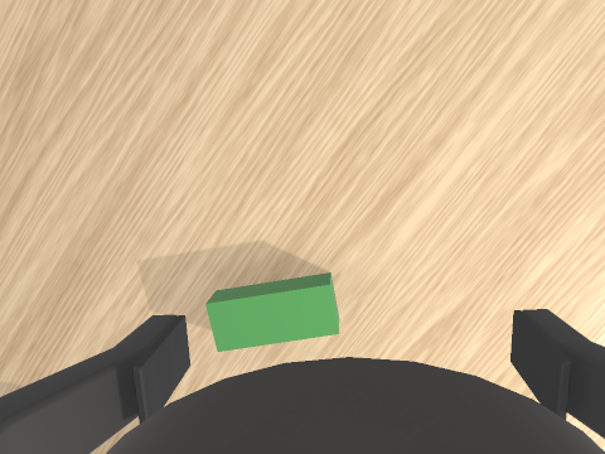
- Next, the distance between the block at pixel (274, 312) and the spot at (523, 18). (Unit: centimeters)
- About 22 cm, straight-line.
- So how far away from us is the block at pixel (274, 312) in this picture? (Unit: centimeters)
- The depth is 27 cm.
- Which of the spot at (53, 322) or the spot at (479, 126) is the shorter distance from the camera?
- The spot at (479, 126) is the nearer one.
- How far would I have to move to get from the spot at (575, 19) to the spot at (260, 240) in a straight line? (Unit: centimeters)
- Close to 22 cm.
